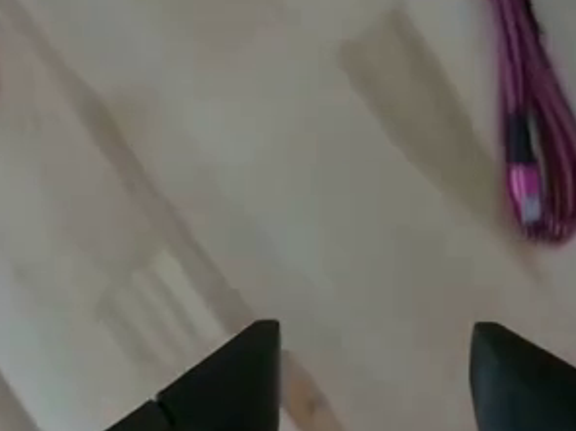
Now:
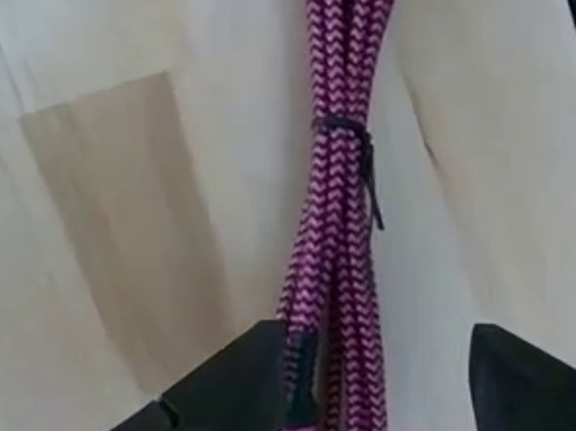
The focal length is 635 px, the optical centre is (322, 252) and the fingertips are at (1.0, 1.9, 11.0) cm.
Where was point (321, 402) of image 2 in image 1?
[540, 152]
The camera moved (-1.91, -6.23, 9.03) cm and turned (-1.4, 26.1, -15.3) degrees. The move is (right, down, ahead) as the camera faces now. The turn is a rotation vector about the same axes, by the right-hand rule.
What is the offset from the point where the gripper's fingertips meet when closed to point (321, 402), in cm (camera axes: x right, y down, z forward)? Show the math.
Match in image 1: (540, 152)
Lens distortion: small
Corrected for the turn = (540, 152) rotated by (1.4, -26.1, 15.3) degrees = (265, 162)
Parallax in y = 162 - 402 = -240 px
Pixels from centre = 162 - 252 = -90 px
Depth = (focal length · move down - pixels from centre · move ahead) / parallax = (635 · (-6.23) - (-90) · 9.03) / (-240) = (-3956.05 - (-812.7)) / (-240) = -3143.35 / (-240) = 13.1 cm
Right of the camera = (x - centre x) · depth / focal length = (321 - 322) · 13.1 / 635 = 0.0 cm
Down from the camera = (y - centre y) · depth / focal length = (402 - 252) · 13.1 / 635 = 3.1 cm
Offset = (right, down, depth) - fingertips = (0.0, 3.1, 13.1) - (1.0, 1.9, 11.0) = (-1.0, 1.2, 2.1) cm
Between the fingers? no
